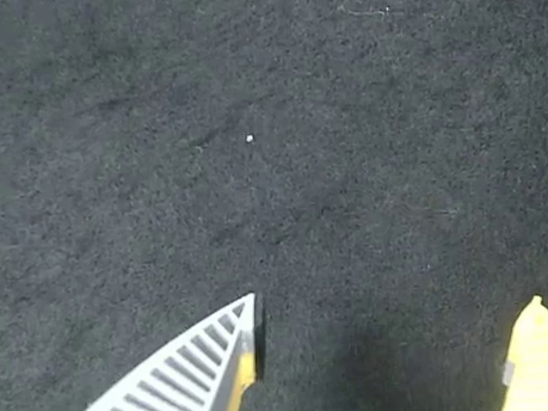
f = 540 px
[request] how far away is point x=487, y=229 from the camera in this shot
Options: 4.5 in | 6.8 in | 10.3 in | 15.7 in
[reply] 6.8 in
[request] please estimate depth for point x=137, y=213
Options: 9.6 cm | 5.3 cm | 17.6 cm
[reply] 17.6 cm
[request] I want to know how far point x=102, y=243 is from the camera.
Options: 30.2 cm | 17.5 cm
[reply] 17.5 cm
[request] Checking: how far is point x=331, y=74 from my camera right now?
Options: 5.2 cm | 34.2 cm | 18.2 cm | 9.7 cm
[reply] 18.2 cm
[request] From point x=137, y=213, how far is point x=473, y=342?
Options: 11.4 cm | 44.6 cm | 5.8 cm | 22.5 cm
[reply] 11.4 cm
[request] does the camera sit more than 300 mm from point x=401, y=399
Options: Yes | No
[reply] No
